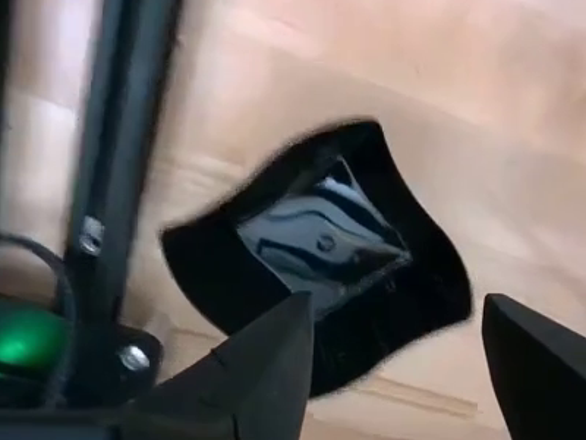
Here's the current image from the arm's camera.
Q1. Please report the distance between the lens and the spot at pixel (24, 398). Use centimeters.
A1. 20.2 cm.

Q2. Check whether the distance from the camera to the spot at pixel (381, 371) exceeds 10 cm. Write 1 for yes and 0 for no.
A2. 1

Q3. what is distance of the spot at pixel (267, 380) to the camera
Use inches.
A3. 2.7 in.

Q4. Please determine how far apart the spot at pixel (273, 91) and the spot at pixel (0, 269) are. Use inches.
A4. 5.4 in.

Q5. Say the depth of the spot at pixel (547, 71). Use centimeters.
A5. 17.1 cm.

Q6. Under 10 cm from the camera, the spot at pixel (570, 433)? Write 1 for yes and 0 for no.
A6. 1

